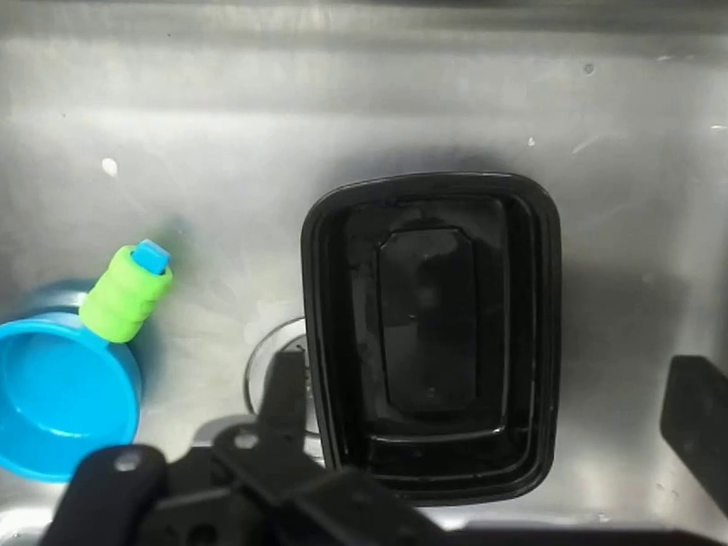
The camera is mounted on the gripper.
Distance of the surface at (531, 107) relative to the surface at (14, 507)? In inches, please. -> Approx. 18.4 in
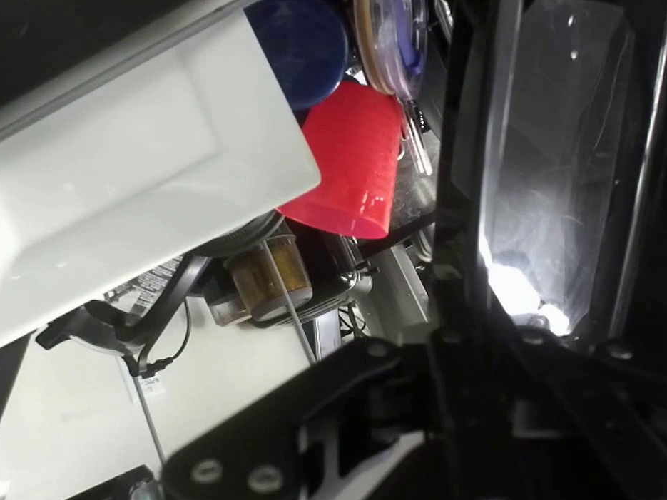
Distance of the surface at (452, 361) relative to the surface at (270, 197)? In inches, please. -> Approx. 5.4 in
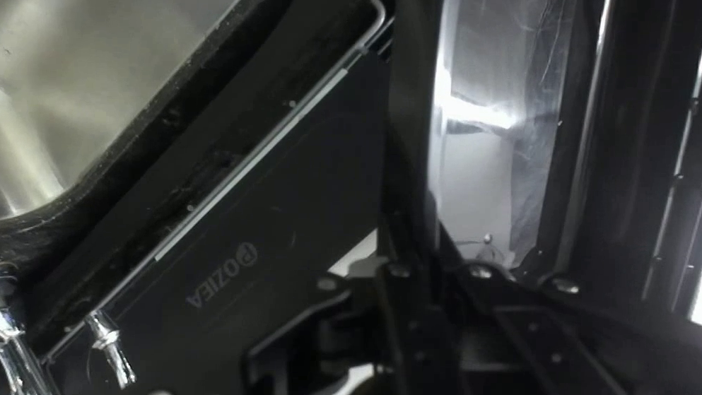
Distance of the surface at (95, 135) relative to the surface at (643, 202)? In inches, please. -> Approx. 13.9 in
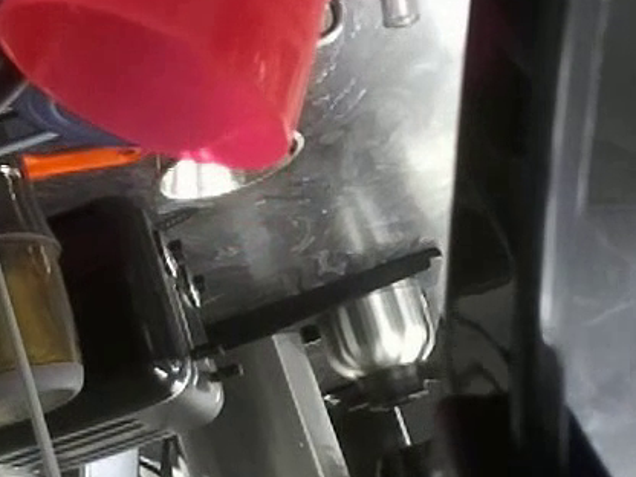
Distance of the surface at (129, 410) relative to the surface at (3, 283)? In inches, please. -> Approx. 14.1 in
